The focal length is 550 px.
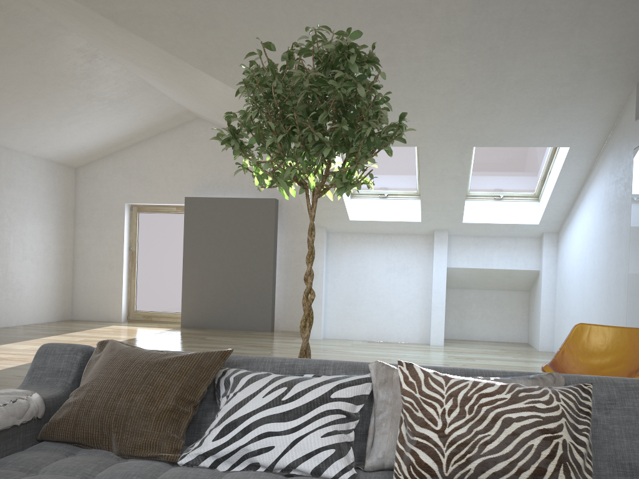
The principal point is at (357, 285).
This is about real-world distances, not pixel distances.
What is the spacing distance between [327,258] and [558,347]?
11.9 feet

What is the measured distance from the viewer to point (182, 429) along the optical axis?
5.71 ft

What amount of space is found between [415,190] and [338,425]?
6.60 meters

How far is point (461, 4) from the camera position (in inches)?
175

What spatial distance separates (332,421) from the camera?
1653mm

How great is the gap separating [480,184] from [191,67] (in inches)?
159

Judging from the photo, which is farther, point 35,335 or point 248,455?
point 35,335

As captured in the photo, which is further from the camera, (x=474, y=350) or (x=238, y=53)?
(x=474, y=350)

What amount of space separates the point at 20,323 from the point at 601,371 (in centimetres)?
878

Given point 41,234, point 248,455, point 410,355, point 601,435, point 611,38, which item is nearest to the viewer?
point 248,455

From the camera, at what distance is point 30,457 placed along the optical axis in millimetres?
1650

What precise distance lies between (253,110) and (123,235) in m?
8.65

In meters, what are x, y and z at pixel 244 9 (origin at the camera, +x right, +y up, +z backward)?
(-0.95, 2.33, -4.67)

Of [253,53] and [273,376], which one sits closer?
[273,376]

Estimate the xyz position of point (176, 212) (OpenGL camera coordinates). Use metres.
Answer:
(-3.28, 1.33, -10.05)

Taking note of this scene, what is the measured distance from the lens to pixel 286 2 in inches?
180

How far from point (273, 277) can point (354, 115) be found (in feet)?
24.2

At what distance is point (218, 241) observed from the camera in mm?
9418

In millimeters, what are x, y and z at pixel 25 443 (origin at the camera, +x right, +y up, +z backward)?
(-1065, -506, -1777)

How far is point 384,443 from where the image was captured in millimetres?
1649

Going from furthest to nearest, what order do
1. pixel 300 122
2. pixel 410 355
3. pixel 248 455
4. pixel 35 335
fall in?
pixel 35 335 > pixel 410 355 > pixel 300 122 > pixel 248 455

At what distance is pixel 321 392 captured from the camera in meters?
1.72

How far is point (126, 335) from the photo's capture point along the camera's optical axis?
26.7 feet
